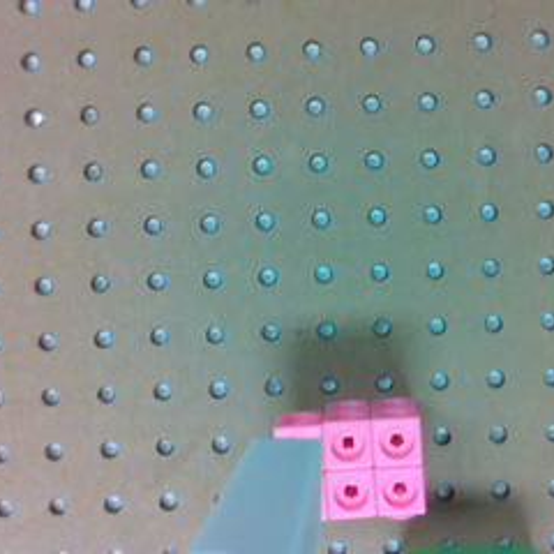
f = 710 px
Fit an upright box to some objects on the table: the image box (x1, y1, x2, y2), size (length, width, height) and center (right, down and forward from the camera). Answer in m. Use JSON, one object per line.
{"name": "pink plastic block", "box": [372, 397, 422, 469], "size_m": [0.021, 0.018, 0.039], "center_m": [0.049, 0.062, 0.291]}
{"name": "pink plastic block", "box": [323, 399, 374, 471], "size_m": [0.021, 0.019, 0.038], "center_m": [0.030, 0.064, 0.294]}

